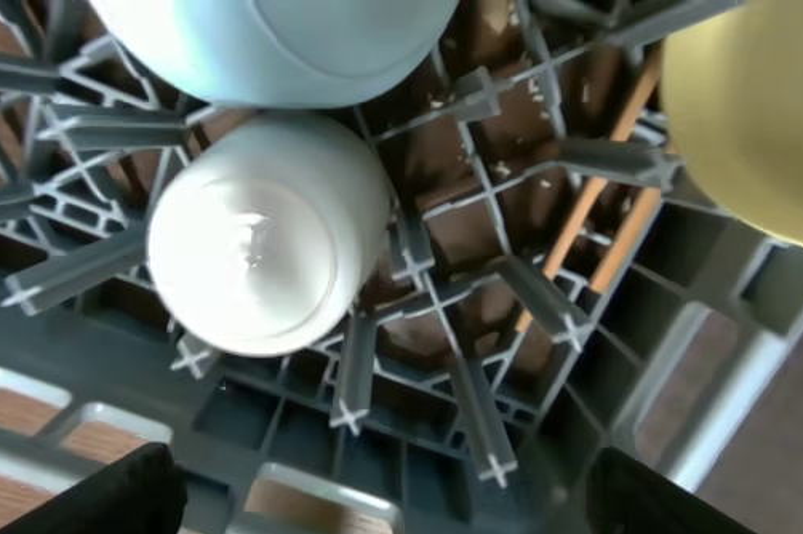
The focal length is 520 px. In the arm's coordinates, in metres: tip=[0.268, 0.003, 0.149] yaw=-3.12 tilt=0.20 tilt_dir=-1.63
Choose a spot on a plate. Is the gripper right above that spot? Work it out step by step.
Plate: pixel (794, 130)
Spot straight below the gripper: (376, 275)
Error right in the image ~ 0.130 m
Error up in the image ~ 0.065 m
Image right, in the arm's axes = (cos(yaw), sin(yaw)) = (cos(-3.12), sin(-3.12)) = (-1.000, -0.022)
Image up, in the arm's axes = (-sin(yaw), cos(yaw)) = (0.022, -1.000)
Move = error right * image right + error up * image up = 0.130 * (-1.000, -0.022) + 0.065 * (0.022, -1.000) = (-0.129, -0.068) m
Goal = tip + move = (0.268, 0.003) + (-0.129, -0.068) = (0.139, -0.065) m
Distance to move = sqrt((-0.129)**2 + (-0.068)**2) = 0.146 m
Lined up (within 0.02 m)? 0.146 >= 0.02, so no
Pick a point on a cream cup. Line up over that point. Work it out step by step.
Cream cup: pixel (267, 248)
Spot straight below the gripper: (376, 275)
Error right in the image ~ -0.027 m
Error up in the image ~ 0.033 m
Image right, in the arm's axes = (cos(yaw), sin(yaw)) = (cos(-3.12), sin(-3.12)) = (-1.000, -0.022)
Image up, in the arm's axes = (-sin(yaw), cos(yaw)) = (0.022, -1.000)
Move = error right * image right + error up * image up = -0.027 * (-1.000, -0.022) + 0.033 * (0.022, -1.000) = (0.028, -0.032) m
Goal = tip + move = (0.268, 0.003) + (0.028, -0.032) = (0.296, -0.029) m
Distance to move = sqrt(0.028**2 + (-0.032)**2) = 0.043 m
Lined up to begin with (within 0.02 m)? 0.043 >= 0.02, so no
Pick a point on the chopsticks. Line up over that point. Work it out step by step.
Chopsticks: pixel (584, 205)
Spot straight below the gripper: (376, 275)
Error right in the image ~ 0.089 m
Error up in the image ~ 0.035 m
Image right, in the arm's axes = (cos(yaw), sin(yaw)) = (cos(-3.12), sin(-3.12)) = (-1.000, -0.022)
Image up, in the arm's axes = (-sin(yaw), cos(yaw)) = (0.022, -1.000)
Move = error right * image right + error up * image up = 0.089 * (-1.000, -0.022) + 0.035 * (0.022, -1.000) = (-0.088, -0.037) m
Goal = tip + move = (0.268, 0.003) + (-0.088, -0.037) = (0.180, -0.034) m
Distance to move = sqrt((-0.088)**2 + (-0.037)**2) = 0.095 m
Lined up to begin with (within 0.02 m)? 0.095 >= 0.02, so no
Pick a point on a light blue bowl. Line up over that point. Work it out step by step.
Light blue bowl: pixel (267, 39)
Spot straight below the gripper: (376, 275)
Error right in the image ~ -0.026 m
Error up in the image ~ 0.083 m
Image right, in the arm's axes = (cos(yaw), sin(yaw)) = (cos(-3.12), sin(-3.12)) = (-1.000, -0.022)
Image up, in the arm's axes = (-sin(yaw), cos(yaw)) = (0.022, -1.000)
Move = error right * image right + error up * image up = -0.026 * (-1.000, -0.022) + 0.083 * (0.022, -1.000) = (0.028, -0.082) m
Goal = tip + move = (0.268, 0.003) + (0.028, -0.082) = (0.296, -0.079) m
Distance to move = sqrt(0.028**2 + (-0.082)**2) = 0.087 m
Lined up to begin with (within 0.02 m)? 0.087 >= 0.02, so no
